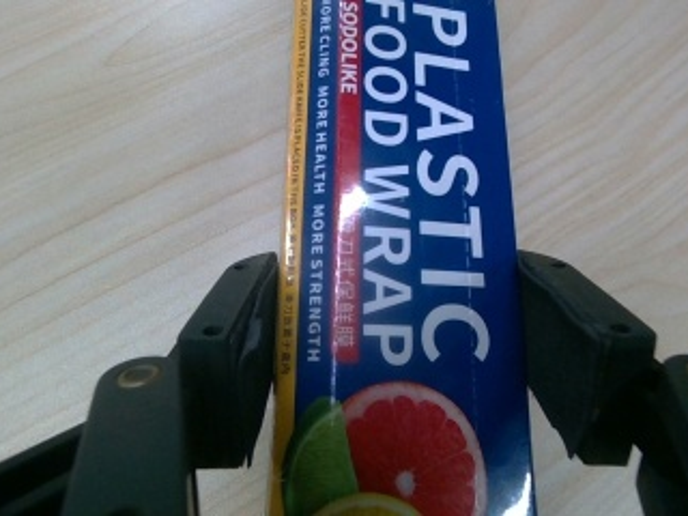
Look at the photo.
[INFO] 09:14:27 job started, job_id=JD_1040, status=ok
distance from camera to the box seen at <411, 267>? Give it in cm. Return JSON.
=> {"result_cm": 9.0}
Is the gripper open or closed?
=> The gripper is partly open, with its fingers on either side of the blue package.
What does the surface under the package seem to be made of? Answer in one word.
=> Wood
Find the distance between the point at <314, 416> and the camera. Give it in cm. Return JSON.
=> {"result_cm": 8.0}
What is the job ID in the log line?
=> JD_1040
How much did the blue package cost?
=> Can't tell from the photo.
